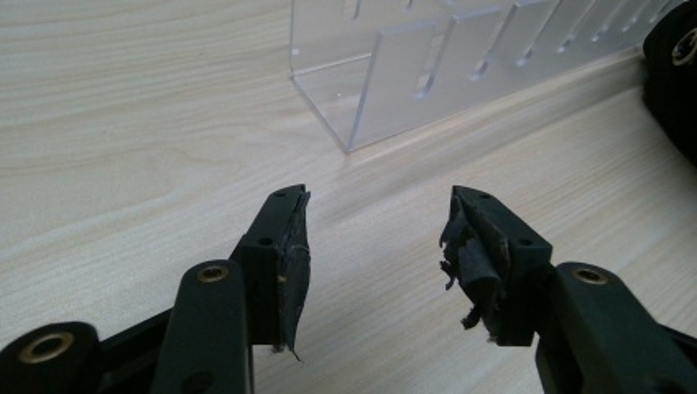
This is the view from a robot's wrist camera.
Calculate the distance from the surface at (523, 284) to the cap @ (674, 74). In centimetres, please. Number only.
27.4
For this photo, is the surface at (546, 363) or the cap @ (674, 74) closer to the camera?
surface at (546, 363)
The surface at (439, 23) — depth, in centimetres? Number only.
13.8
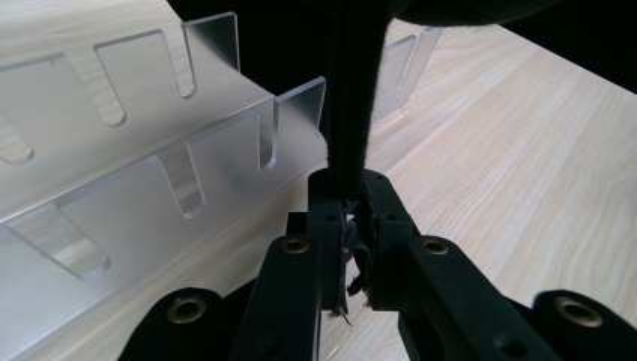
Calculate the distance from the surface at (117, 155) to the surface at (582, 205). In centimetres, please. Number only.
29.2
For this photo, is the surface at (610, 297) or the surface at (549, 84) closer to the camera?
surface at (610, 297)
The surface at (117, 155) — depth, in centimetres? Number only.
16.5
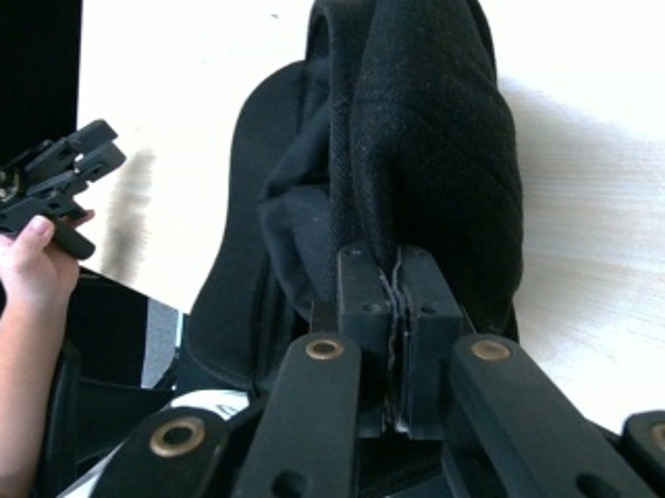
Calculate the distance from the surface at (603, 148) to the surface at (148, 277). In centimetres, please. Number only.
44.4
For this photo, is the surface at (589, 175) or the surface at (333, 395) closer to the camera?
surface at (333, 395)
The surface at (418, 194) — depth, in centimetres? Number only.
12.6
